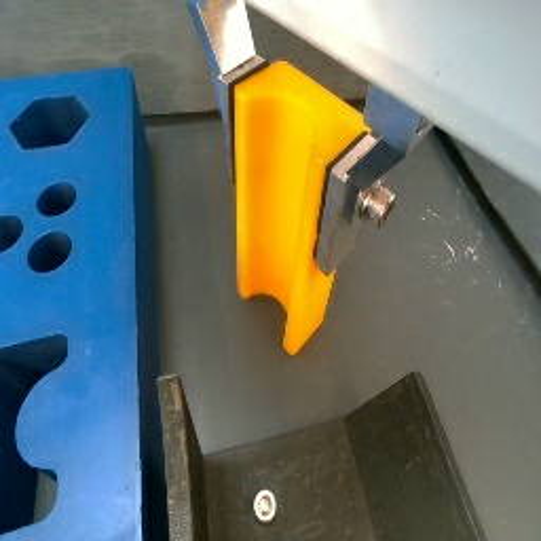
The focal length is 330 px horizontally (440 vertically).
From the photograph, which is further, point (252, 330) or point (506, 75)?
point (252, 330)

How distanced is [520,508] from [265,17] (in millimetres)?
294

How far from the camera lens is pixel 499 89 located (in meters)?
0.059

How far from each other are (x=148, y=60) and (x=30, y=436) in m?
0.228

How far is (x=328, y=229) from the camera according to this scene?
115 millimetres

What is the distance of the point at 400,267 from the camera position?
0.219m

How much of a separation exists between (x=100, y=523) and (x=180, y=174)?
0.190 metres

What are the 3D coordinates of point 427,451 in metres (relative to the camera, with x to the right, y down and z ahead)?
(0.066, 0.054, 0.133)

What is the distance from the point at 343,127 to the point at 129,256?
10.0cm

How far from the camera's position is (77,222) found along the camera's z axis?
158mm

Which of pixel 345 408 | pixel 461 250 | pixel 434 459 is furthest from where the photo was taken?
pixel 461 250

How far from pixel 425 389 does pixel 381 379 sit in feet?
0.135

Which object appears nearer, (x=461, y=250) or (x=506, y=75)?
(x=506, y=75)

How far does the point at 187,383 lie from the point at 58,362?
6.1 cm

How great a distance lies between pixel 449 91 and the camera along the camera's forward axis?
0.216ft

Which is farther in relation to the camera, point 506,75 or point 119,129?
point 119,129

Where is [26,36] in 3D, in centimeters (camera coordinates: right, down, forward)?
(-17.9, -13.3, 24.8)

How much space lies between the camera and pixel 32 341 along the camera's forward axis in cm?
12.9

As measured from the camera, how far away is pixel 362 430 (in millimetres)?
155

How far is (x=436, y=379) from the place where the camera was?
0.183m

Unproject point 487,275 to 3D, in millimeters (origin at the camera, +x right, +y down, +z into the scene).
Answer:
(149, 2, 219)

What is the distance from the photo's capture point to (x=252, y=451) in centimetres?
15.5

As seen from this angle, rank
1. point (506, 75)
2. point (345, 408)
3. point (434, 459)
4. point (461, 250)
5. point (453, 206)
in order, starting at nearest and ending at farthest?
point (506, 75)
point (434, 459)
point (345, 408)
point (461, 250)
point (453, 206)
